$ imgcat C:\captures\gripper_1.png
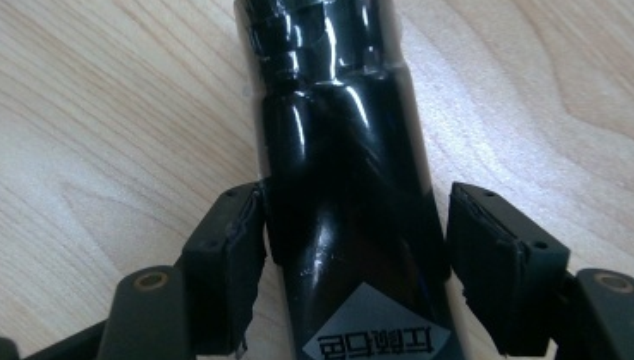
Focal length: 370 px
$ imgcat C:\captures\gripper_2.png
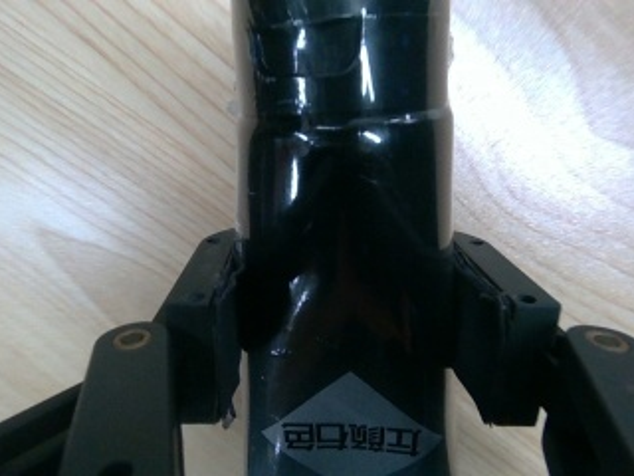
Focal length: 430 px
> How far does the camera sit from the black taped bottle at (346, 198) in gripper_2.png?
Approximately 7.4 cm.
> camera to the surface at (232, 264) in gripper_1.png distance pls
Close to 7.1 cm.
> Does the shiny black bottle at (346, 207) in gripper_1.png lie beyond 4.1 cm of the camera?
Yes
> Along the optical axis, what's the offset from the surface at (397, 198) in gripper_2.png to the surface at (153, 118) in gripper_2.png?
The surface at (153, 118) in gripper_2.png is 4.5 cm farther back.
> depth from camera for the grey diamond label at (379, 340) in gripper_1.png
7.8 cm or so.
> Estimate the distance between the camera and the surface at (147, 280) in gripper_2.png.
13.1 cm, roughly.
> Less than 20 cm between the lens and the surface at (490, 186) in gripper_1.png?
Yes
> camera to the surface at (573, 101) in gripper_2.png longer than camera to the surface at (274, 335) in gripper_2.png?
Yes
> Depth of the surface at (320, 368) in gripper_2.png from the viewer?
7.9 cm from the camera.
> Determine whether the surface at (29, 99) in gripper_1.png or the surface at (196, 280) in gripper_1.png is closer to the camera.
The surface at (196, 280) in gripper_1.png is the nearer one.
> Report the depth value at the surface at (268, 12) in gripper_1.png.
It's 7.6 cm away.
